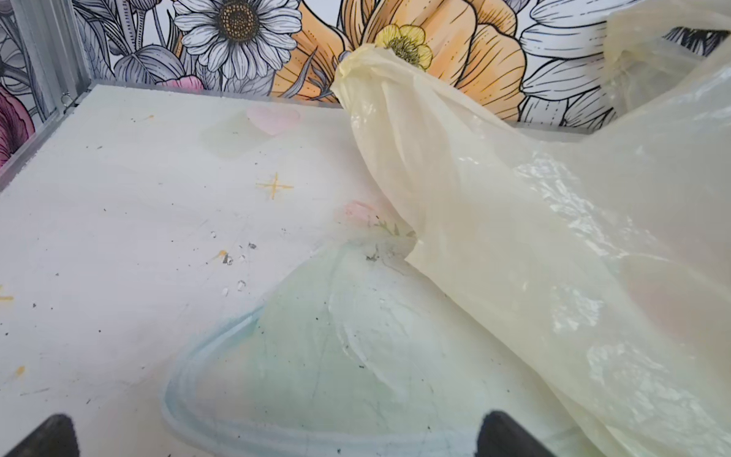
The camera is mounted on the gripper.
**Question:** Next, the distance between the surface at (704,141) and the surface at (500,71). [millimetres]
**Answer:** 256

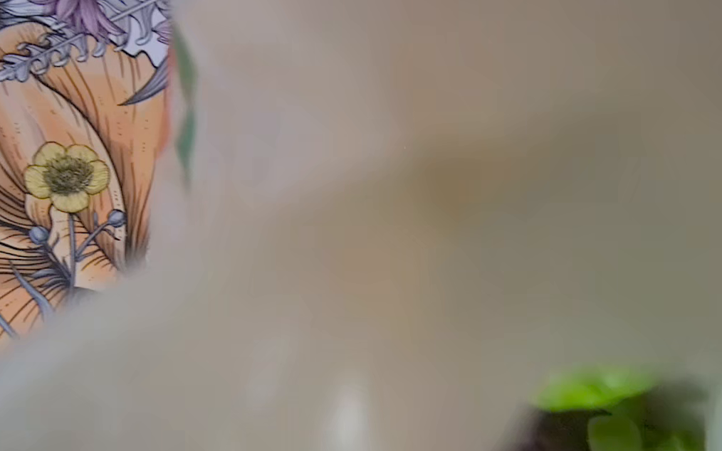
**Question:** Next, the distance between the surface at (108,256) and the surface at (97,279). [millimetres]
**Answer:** 23

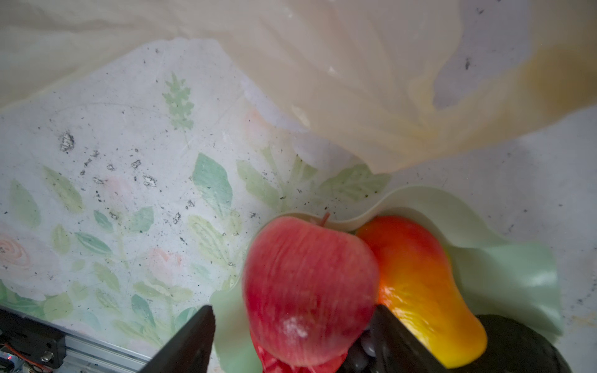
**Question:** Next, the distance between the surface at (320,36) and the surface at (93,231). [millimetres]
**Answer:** 256

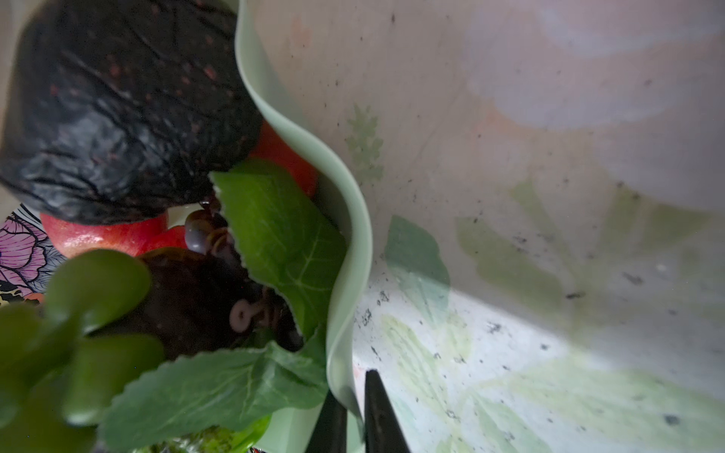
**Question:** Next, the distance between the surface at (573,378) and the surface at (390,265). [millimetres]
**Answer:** 81

